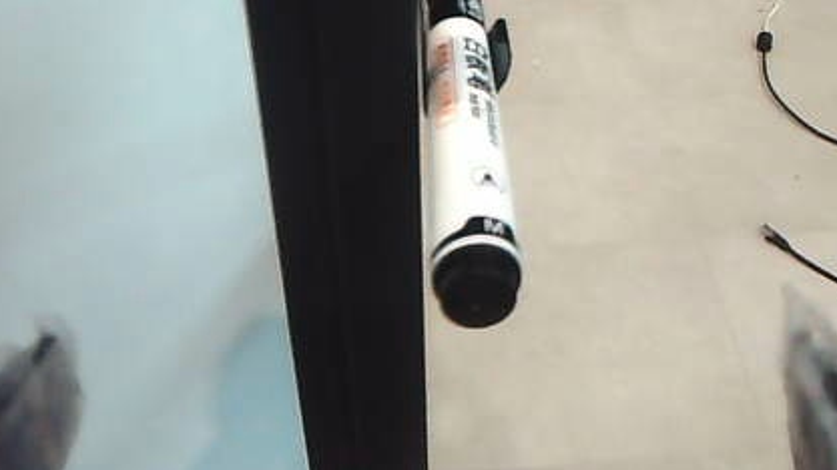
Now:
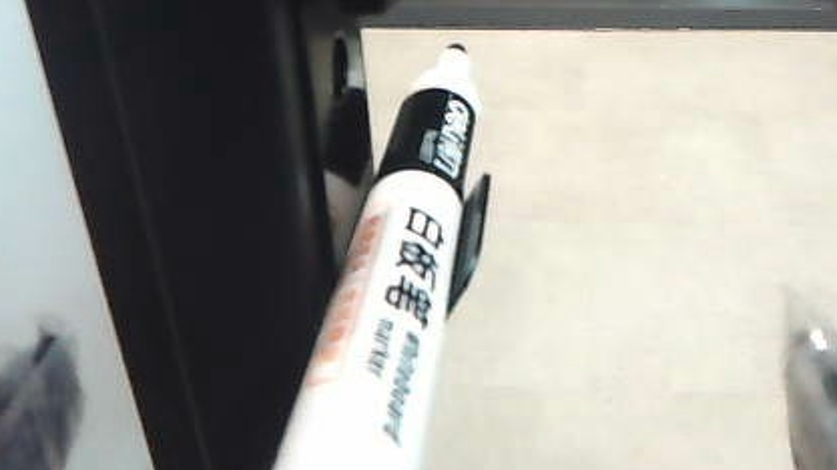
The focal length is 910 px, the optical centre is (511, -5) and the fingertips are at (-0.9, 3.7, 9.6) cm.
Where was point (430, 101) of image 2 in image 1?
out of view
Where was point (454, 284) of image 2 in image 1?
[497, 79]
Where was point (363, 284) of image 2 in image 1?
[452, 78]
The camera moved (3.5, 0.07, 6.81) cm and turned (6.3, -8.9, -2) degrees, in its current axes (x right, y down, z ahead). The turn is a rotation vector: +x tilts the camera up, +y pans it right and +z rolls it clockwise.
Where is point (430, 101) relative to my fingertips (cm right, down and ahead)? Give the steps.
Match in image 1: out of view, so can't triangulate
Depth by eye: about 16.4 cm
Right of the camera = (x - centre x) * depth / focal length = (430 - 511) * 16.4 / 910 = -1.5 cm
Down from the camera = (y - centre y) * depth / focal length = (101 - (-5)) * 16.4 / 910 = 1.9 cm
From the fingertips = (right, down, depth) - fingertips = (-1.5, 1.9, 16.4) - (-0.9, 3.7, 9.6) = (-0.6, -1.8, 6.8) cm
Between the fingers? no
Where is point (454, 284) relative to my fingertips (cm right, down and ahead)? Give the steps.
Match in image 1: (497, 79)
Lens distortion: small
With the camera's turn undone = (497, 79) rotated by (-6.3, 8.9, 2) degrees = (635, 185)
Shift in x = 635 - 454 = 181 px
Pixels from centre = 635 - 511 = 124 px
Depth = (focal length * move right - pixels from centre * move ahead) / shift = (910 * 3.5 - 124 * 6.81) / 181 = (3185 - 844.44) / 181 = 2340.56 / 181 = 12.9 cm
Right of the camera = (x - centre x) * depth / focal length = (454 - 511) * 12.9 / 910 = -0.8 cm
Down from the camera = (y - centre y) * depth / focal length = (284 - (-5)) * 12.9 / 910 = 4.1 cm
From the fingertips = (right, down, depth) - fingertips = (-0.8, 4.1, 12.9) - (-0.9, 3.7, 9.6) = (0.1, 0.4, 3.3) cm
Between the fingers? no
